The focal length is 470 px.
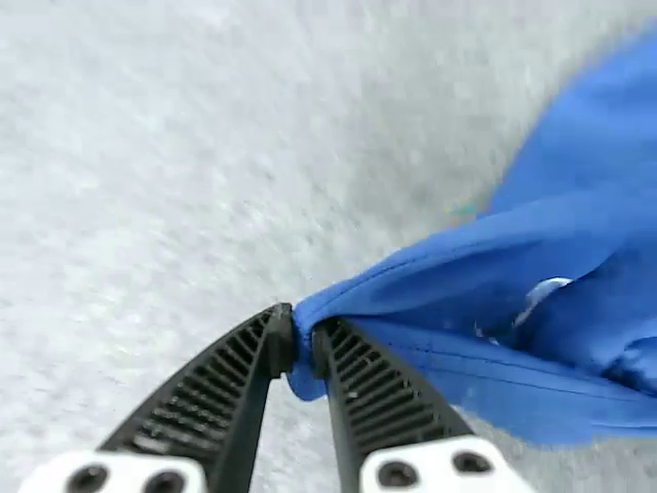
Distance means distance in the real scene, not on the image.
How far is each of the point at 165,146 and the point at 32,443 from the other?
0.628ft

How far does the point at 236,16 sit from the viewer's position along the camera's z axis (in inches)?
11.76

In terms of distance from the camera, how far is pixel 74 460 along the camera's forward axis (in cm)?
7.2

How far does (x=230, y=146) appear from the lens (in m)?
0.286

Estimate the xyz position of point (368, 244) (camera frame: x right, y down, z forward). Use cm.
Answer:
(3.0, 0.2, 26.7)

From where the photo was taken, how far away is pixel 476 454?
0.247 ft

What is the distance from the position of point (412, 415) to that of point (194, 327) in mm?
204

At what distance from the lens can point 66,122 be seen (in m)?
0.303

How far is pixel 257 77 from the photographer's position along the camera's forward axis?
0.290m

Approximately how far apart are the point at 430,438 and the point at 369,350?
2.9 cm

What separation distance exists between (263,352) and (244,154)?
0.190 meters

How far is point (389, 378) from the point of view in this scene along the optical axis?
10.1 centimetres

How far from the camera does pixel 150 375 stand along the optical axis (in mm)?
270

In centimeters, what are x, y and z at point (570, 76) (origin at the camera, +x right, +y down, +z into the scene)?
(14.6, -9.5, 26.9)

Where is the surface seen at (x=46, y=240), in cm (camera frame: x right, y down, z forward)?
(-16.7, -0.1, 29.1)

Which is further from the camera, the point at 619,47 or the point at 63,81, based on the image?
the point at 63,81

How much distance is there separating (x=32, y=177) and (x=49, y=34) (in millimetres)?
100

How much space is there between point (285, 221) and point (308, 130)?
0.186 ft

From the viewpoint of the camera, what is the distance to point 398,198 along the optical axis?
26.9cm
